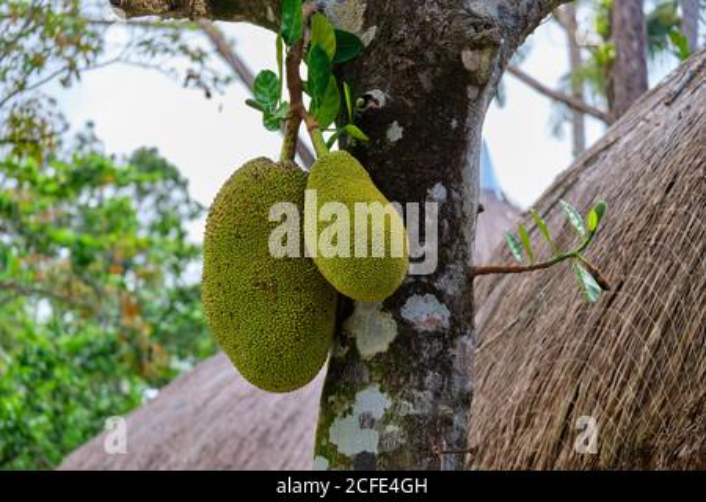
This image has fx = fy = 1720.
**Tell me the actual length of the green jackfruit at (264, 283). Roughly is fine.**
40 cm.

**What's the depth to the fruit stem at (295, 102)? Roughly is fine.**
308 cm.

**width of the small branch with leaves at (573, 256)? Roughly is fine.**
22 cm.

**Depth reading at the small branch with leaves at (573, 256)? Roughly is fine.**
310 cm.

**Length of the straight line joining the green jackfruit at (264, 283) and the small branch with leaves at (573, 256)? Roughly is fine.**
57 cm.

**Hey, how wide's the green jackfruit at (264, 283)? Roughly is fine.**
21 cm.

